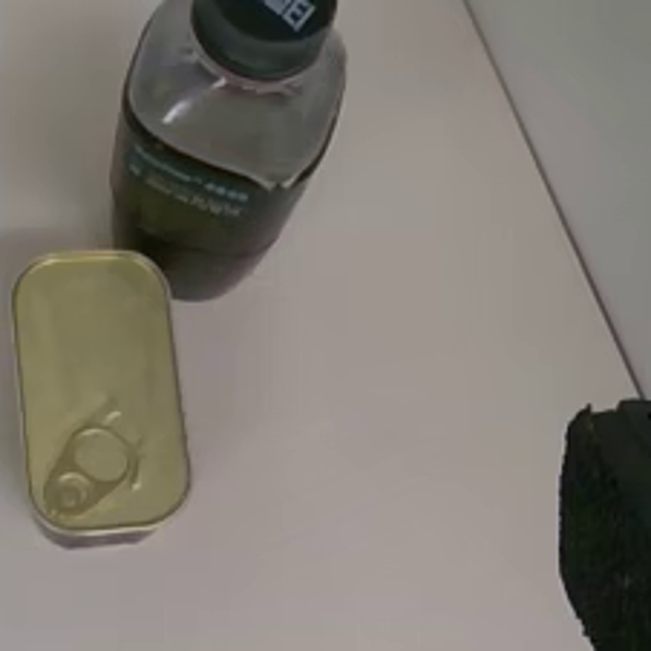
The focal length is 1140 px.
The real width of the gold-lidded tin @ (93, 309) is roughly 5.3 cm.
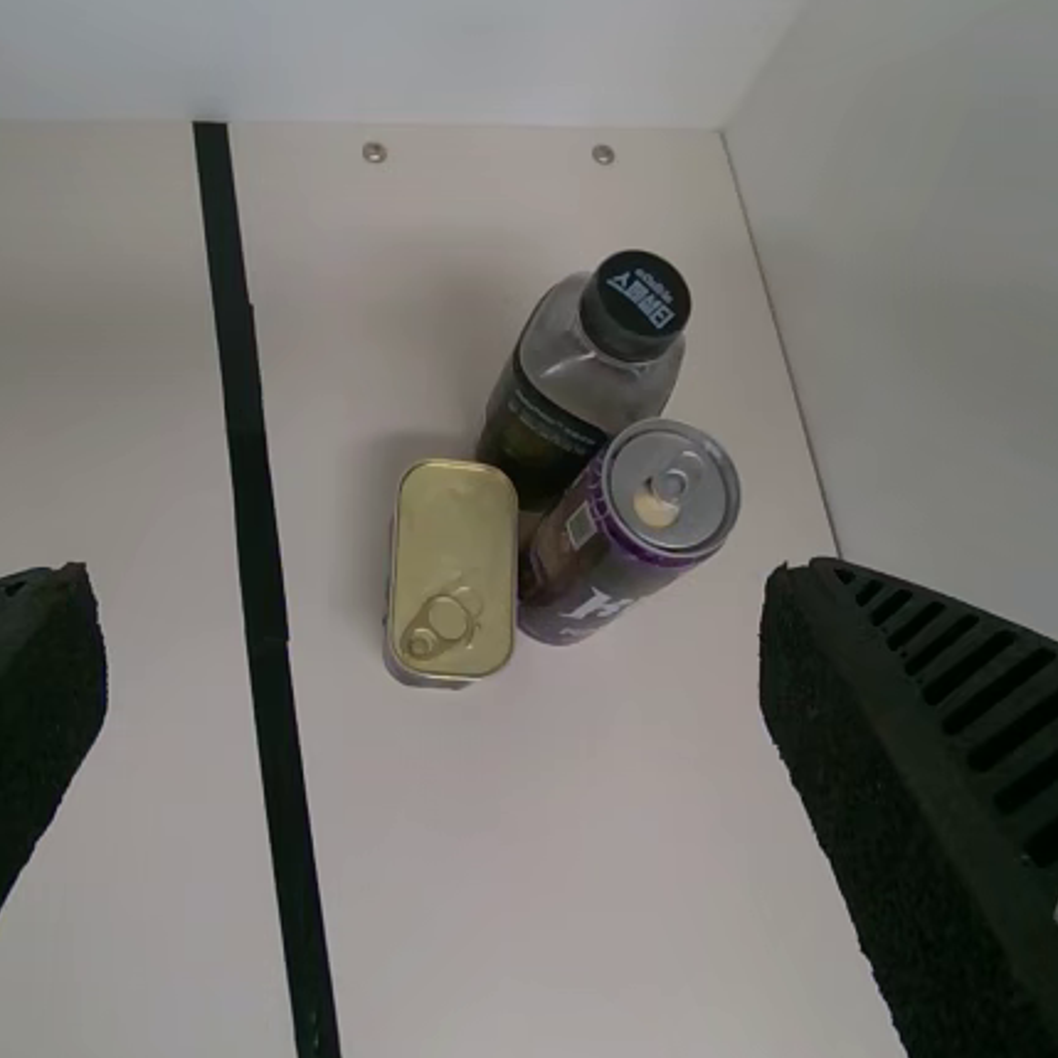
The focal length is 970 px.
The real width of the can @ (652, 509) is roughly 5.3 cm.
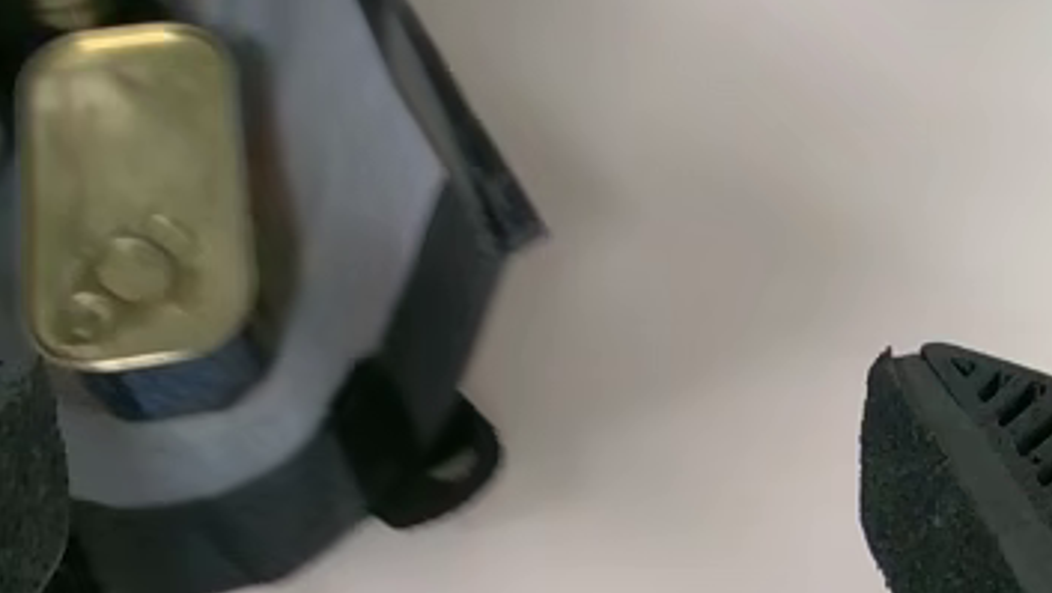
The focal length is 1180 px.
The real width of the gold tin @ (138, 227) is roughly 5.5 cm.
